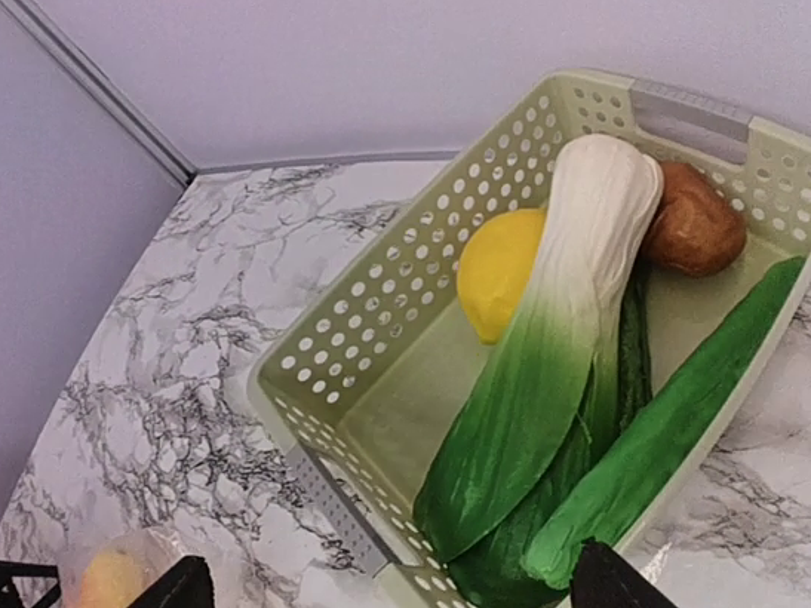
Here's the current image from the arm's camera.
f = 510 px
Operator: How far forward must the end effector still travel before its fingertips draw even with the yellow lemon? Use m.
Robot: approx. 0.195 metres
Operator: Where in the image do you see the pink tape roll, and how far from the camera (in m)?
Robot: not in this picture
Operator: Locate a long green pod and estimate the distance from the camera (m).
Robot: (676, 404), 0.189 metres
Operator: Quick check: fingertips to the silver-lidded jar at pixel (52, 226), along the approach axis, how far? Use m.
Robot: not in the image
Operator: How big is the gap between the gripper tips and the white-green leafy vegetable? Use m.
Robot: approx. 0.151 metres
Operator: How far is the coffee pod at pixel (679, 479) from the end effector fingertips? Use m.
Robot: not in this picture
